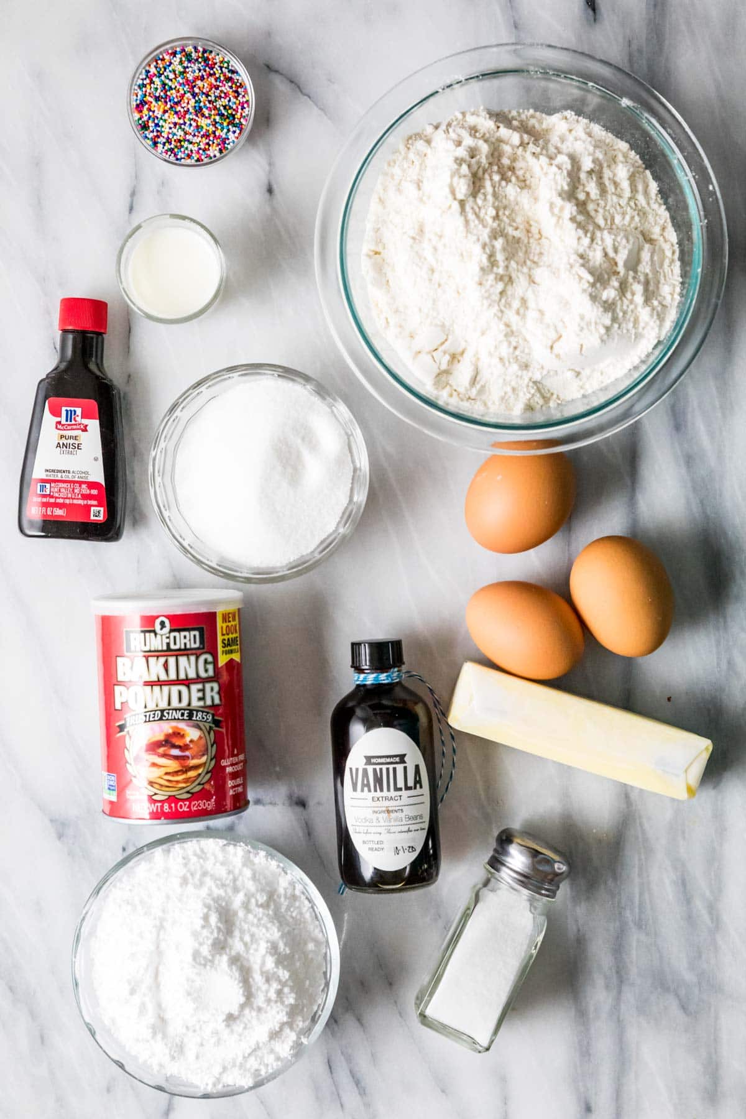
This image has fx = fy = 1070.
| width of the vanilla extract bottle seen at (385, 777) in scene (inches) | 1.8 |
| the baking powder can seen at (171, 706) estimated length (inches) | 4.0 |
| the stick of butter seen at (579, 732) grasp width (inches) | 1.2 |
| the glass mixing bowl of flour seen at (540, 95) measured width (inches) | 7.3 |
